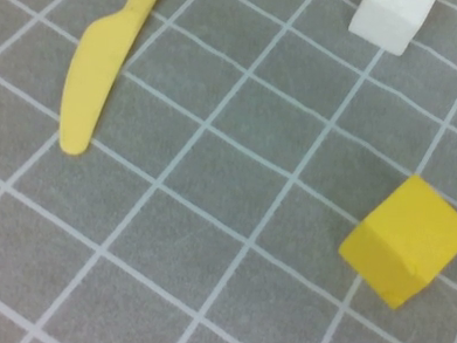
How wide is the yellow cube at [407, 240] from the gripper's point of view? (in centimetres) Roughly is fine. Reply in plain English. The breadth of the yellow cube at [407, 240] is about 5 cm.
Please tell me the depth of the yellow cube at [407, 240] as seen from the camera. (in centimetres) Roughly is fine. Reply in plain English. The distance between the lens and the yellow cube at [407, 240] is 28 cm.
